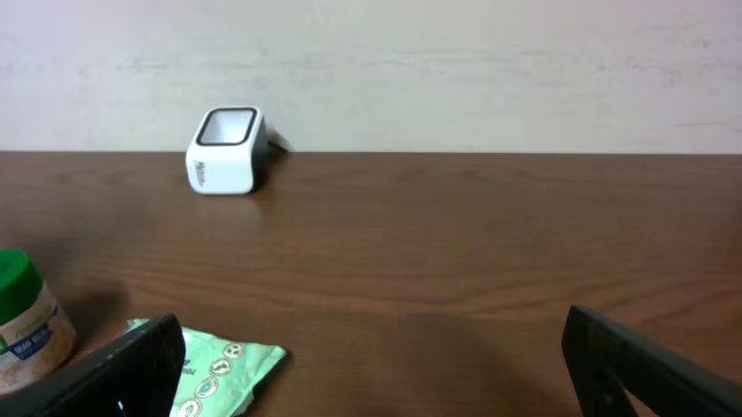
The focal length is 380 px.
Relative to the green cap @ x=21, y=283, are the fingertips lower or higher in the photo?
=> lower
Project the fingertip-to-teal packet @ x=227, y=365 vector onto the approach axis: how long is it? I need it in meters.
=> 0.112
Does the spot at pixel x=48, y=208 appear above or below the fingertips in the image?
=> above
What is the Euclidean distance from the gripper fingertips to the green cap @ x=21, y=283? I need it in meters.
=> 0.279
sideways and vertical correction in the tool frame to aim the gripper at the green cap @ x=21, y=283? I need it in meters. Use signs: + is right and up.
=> [-0.233, -0.079]
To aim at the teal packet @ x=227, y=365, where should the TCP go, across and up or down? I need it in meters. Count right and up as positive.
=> [-0.095, -0.130]
